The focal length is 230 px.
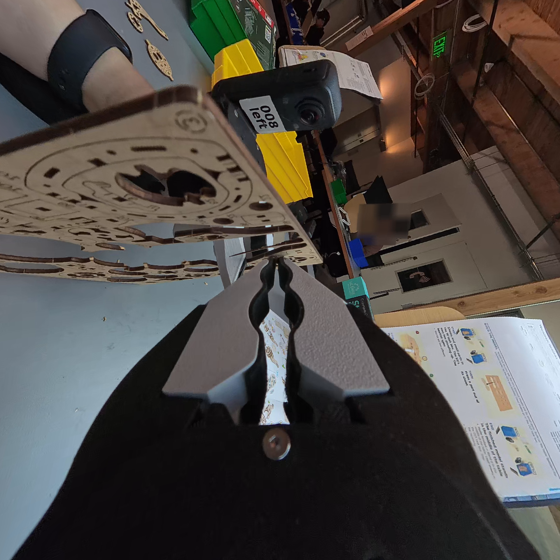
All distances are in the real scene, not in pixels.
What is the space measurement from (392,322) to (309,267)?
324 mm

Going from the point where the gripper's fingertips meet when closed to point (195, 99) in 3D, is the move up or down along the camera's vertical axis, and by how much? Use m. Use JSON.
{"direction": "up", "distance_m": 0.019}

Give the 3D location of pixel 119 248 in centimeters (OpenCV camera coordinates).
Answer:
(-9.3, -1.9, 13.7)

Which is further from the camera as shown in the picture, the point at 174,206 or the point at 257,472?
the point at 174,206

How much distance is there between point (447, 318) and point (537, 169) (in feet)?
15.91

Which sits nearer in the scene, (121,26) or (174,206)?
(174,206)

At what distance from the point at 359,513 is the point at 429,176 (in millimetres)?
6083

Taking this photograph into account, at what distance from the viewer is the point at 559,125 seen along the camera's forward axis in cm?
303.0

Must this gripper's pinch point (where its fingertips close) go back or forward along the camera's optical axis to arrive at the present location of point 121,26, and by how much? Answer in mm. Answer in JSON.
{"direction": "forward", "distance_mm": 162}

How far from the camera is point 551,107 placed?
3.05 meters

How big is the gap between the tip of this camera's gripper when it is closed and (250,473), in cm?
11.9

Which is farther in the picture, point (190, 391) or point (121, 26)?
point (121, 26)

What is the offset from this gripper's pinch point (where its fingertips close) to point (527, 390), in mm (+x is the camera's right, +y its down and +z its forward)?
(465, 220, 287)

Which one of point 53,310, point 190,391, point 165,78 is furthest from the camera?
point 165,78

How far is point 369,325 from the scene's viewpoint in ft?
0.28

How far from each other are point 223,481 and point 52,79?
0.28 meters

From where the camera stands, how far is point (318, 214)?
2.97 meters

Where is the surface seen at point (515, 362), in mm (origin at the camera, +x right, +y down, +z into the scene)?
(463, 162, 462)

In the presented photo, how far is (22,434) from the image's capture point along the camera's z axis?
141 millimetres

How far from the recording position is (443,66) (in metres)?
4.54

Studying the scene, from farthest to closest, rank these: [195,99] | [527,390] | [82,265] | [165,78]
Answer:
[527,390], [165,78], [82,265], [195,99]

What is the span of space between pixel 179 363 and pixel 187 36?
0.70m

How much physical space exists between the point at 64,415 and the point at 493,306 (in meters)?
3.06

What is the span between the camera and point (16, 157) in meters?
0.05

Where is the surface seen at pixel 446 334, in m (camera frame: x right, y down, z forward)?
(0.353, 0.116, 0.498)

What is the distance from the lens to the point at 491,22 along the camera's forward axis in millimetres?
3021

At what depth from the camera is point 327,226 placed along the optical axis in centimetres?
229.0
